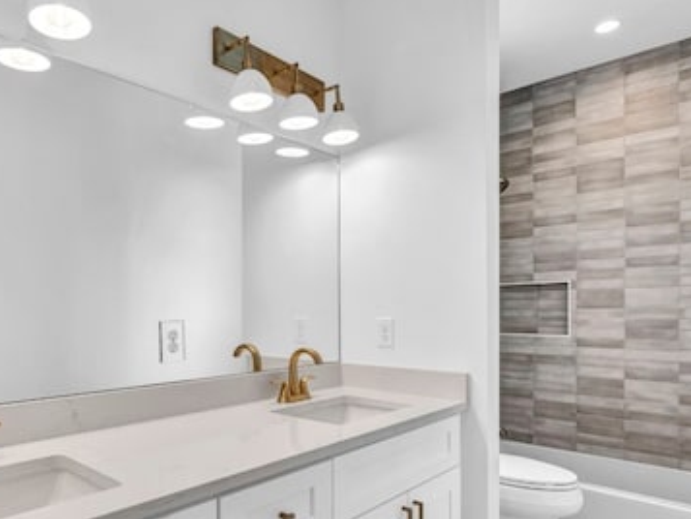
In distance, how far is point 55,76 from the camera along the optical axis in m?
1.29

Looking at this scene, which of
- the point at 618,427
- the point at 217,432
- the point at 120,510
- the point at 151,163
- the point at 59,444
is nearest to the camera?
the point at 120,510

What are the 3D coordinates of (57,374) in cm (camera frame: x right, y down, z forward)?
(-74, 29, 120)

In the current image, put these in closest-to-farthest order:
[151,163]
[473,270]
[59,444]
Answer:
[59,444] → [151,163] → [473,270]

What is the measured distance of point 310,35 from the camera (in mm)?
2175

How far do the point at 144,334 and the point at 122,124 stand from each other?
0.61 meters

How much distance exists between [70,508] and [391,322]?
1467mm

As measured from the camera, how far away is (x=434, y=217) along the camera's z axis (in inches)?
78.6

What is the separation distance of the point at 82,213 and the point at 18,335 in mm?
370

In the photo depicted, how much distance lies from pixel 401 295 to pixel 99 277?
1118mm

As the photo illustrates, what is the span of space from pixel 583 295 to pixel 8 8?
3127mm

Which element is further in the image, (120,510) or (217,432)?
(217,432)

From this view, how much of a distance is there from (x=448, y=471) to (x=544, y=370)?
1.89 metres

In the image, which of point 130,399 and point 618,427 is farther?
point 618,427

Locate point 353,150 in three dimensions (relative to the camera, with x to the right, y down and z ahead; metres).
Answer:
(0.01, -0.43, 2.21)

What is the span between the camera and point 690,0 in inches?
110

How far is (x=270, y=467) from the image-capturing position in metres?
1.02

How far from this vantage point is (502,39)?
3054mm

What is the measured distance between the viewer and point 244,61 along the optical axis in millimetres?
1804

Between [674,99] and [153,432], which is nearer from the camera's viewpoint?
[153,432]

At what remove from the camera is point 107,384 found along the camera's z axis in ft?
4.33

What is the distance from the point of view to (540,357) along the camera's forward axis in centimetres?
344

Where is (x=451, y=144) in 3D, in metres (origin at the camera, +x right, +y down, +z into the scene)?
(0.35, -0.39, 1.98)
